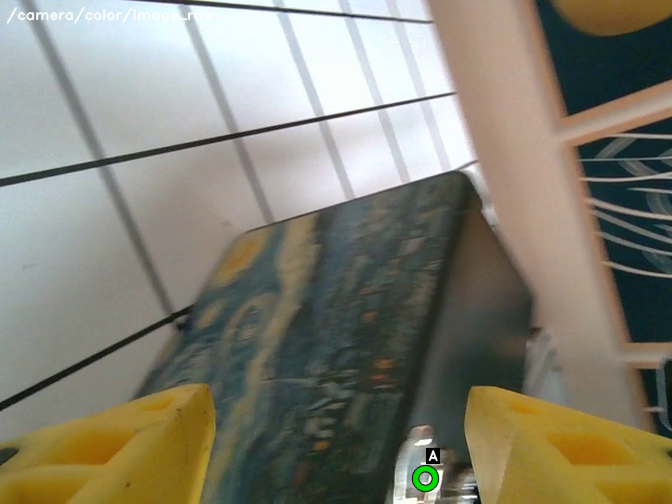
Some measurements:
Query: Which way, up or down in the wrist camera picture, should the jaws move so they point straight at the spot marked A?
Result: Shift down.
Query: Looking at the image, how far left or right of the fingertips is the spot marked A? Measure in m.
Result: Just about 0.025 m right.
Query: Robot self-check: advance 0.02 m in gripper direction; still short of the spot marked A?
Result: no
